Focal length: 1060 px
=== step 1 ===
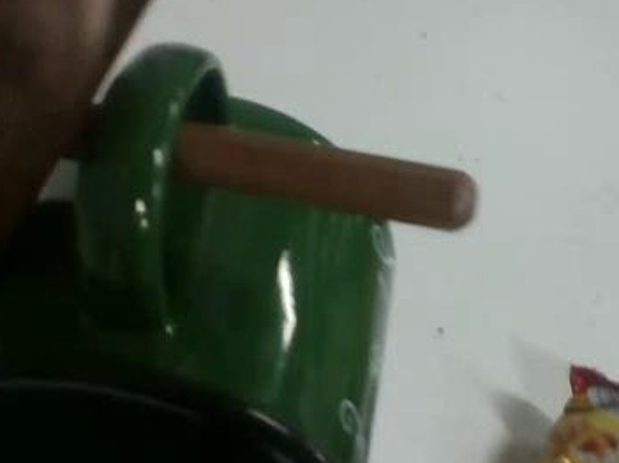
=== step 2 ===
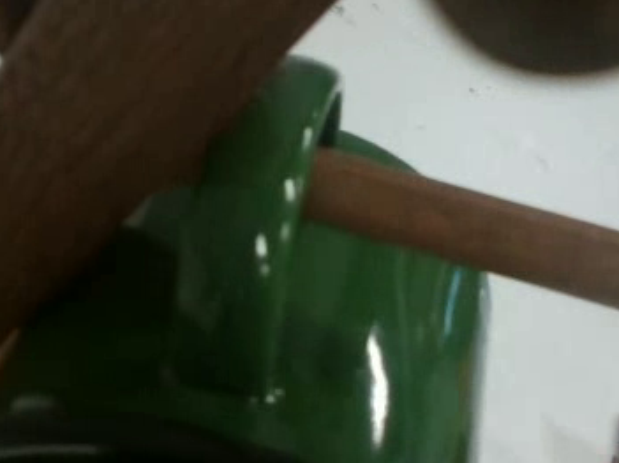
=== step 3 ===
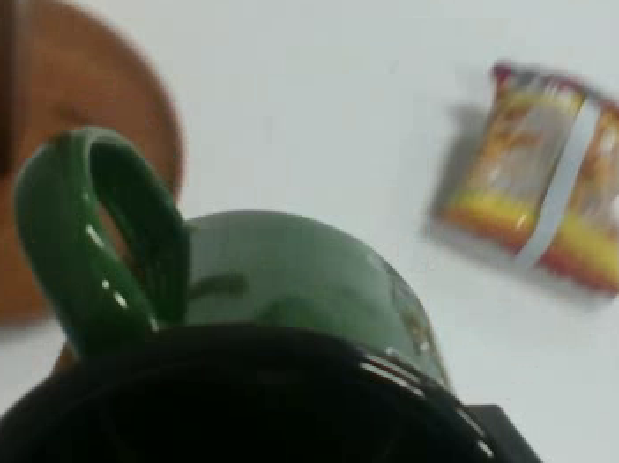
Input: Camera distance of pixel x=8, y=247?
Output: ~394 mm.
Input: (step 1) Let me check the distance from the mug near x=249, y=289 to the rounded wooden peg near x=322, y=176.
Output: ~32 mm.
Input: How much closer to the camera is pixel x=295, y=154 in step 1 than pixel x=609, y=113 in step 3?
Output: 306 mm.
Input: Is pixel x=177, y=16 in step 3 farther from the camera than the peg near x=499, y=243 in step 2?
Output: Yes.
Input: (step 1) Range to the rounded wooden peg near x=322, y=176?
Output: ~159 mm.
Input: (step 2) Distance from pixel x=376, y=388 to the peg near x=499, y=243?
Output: ~31 mm.
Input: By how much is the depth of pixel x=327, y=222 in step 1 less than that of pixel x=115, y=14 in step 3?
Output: 266 mm.
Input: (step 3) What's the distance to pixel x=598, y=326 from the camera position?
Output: ~462 mm.
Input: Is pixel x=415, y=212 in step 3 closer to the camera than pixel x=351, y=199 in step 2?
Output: No.
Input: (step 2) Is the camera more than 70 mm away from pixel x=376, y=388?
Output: Yes.
